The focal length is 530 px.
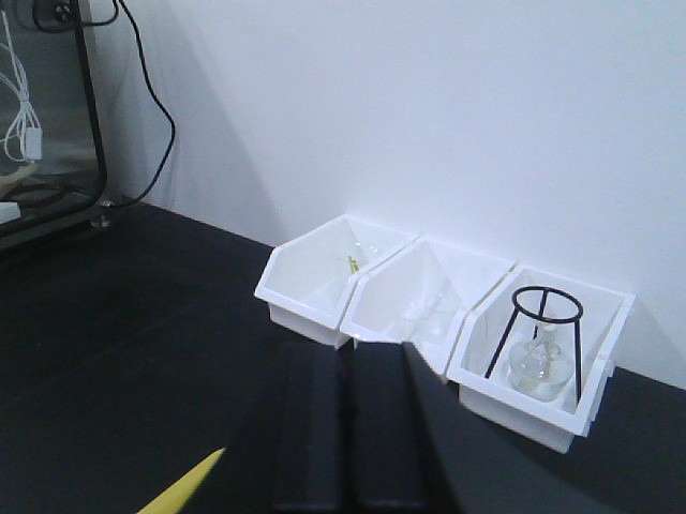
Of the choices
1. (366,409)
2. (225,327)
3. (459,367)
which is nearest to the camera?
(366,409)

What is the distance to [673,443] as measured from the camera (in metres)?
0.60

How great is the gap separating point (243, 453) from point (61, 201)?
1.14m

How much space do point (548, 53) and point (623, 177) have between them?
179 mm

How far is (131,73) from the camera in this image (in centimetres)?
112.9

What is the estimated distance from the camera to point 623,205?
26.25 inches

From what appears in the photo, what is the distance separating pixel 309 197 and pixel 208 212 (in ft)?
0.96

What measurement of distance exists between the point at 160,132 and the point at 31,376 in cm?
60.7

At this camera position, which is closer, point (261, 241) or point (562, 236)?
point (562, 236)

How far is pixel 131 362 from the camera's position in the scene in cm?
72.6

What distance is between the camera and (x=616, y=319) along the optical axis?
25.16 inches

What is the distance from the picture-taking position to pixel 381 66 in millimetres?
796

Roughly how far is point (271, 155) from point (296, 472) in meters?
0.94

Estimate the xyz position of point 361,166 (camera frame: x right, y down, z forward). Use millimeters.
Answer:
(32, -123, 876)

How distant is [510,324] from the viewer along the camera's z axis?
0.64 meters

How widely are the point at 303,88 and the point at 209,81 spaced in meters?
0.23

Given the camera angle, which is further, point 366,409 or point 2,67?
point 2,67

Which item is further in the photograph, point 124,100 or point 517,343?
point 124,100

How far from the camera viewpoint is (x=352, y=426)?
87 mm

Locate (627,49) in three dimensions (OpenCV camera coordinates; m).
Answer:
(0.326, -0.218, 0.609)

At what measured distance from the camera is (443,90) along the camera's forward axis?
753 millimetres

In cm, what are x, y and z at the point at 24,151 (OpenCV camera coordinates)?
(-58.5, -16.4, 98.2)

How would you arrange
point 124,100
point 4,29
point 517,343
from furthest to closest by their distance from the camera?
point 124,100 > point 4,29 > point 517,343
